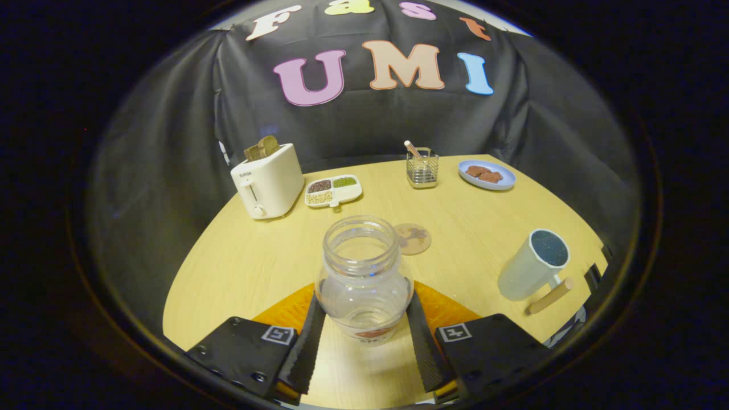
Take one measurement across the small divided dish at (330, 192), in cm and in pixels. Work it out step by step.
Actual size: about 15.5 cm
Opposite edges: (304, 197), (361, 186)
Size in pixels = sqrt((361 - 304)^2 + (197 - 186)^2) = 58 px
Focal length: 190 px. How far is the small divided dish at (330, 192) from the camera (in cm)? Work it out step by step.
Distance = focal length * actual size / size in pixels = 190 * 15.5 / 58 = 50.8 cm
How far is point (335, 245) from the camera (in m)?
0.097
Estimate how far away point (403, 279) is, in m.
0.102
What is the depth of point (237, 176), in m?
0.339
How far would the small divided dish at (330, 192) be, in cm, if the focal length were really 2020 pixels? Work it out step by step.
Distance = focal length * actual size / size in pixels = 2020 * 15.5 / 58 = 539.8 cm
